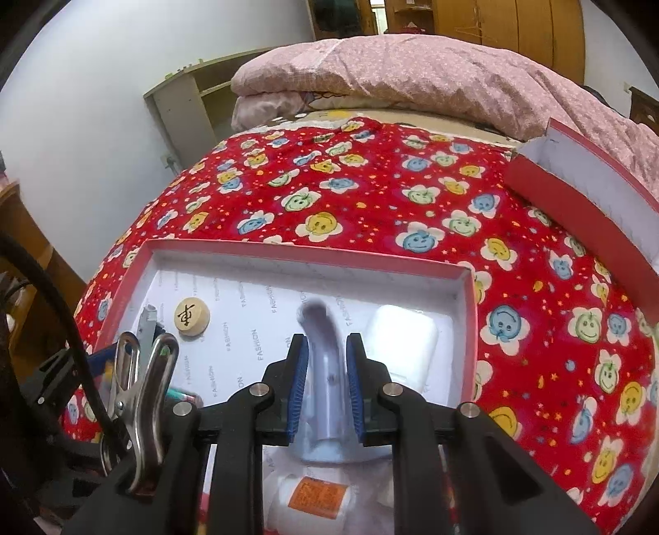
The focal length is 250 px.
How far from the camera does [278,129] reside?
429 mm

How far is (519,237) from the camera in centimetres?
18.2

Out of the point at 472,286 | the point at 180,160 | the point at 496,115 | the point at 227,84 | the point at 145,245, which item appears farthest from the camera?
the point at 180,160

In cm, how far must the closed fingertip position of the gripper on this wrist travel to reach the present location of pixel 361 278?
5.3

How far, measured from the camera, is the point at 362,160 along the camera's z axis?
12.14 inches

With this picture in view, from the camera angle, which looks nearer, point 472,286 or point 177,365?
point 472,286

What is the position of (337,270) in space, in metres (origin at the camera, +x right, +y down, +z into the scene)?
(0.005, -0.004, 0.165)

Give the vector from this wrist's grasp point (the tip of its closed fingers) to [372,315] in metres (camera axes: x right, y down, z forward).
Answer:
(0.026, -0.011, 0.031)

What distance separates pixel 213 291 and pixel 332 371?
0.124 metres

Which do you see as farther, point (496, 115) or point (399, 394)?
point (496, 115)

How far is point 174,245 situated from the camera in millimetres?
196

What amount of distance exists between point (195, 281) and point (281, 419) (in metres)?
0.175

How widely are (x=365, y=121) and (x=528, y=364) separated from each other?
1.305ft

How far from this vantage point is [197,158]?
1178mm

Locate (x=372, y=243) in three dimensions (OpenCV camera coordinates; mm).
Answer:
(35, -27, 204)

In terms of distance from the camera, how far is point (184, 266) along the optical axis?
0.210 meters

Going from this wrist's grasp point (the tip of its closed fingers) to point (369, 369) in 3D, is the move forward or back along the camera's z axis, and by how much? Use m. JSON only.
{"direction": "back", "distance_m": 0.038}

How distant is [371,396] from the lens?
0.077 m

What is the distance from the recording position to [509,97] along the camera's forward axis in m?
0.331

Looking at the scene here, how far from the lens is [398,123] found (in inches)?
16.49

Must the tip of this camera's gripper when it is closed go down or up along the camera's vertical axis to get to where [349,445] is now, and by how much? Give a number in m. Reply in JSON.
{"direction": "down", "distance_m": 0.051}

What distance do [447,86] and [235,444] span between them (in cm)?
61.1

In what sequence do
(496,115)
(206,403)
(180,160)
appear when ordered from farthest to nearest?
1. (180,160)
2. (496,115)
3. (206,403)

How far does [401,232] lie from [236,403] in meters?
0.182

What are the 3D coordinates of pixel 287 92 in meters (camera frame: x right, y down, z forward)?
(-0.114, -0.494, 0.543)

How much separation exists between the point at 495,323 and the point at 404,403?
0.119m
